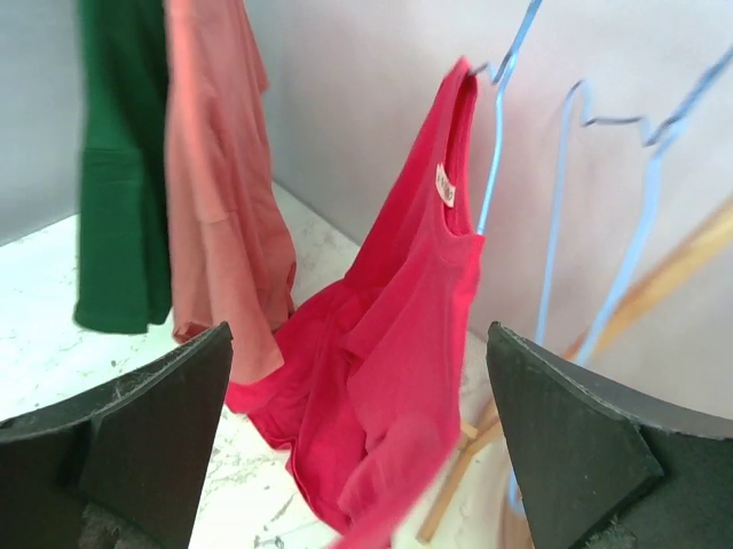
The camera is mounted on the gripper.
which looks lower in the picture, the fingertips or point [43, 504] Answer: Point [43, 504]
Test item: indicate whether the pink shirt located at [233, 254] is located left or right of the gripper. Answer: Left
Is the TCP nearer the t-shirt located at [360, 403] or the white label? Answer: The white label
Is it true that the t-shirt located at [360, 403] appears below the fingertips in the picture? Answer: Yes
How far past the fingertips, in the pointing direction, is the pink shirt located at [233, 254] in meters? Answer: 0.162 metres
